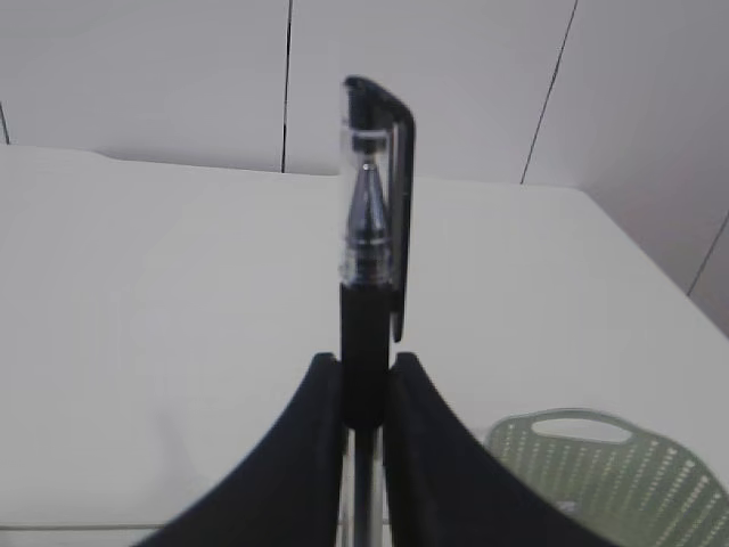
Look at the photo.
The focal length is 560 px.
1. From this vantage point, how far off is the surface at [16, 303]? Use centimetres. Leave out the unit.
55.1
2. Camera-to-surface at [147, 511] range? Use centimetres. Leave out the unit.
39.2
3. Estimate the camera's range to the surface at [431, 524]. Use centimetres. Leave out the unit.
6.2
4. Which is the more distant of the surface at [342, 55] and the surface at [671, 202]?
surface at [671, 202]
5. What's the depth of the surface at [424, 41] in this frame? Use centimetres. Leave out the unit.
79.5
